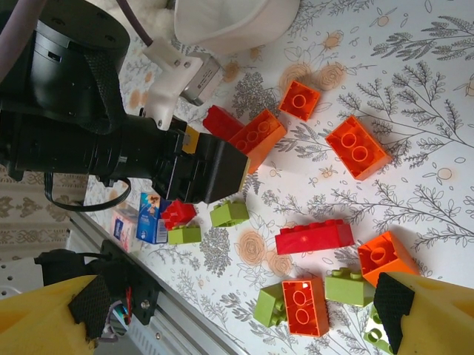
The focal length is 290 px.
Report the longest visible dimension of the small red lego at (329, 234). About 6.9 cm.
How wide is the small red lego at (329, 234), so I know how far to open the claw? About 2.4 cm.
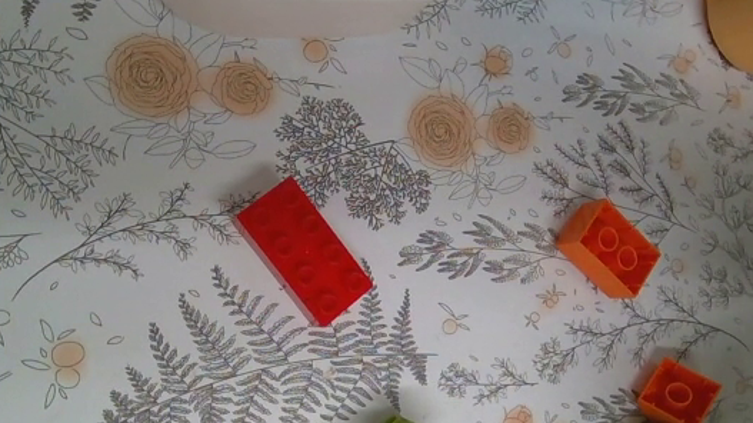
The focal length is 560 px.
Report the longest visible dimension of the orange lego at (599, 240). About 5.2 cm.
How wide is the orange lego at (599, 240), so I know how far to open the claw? About 3.6 cm.
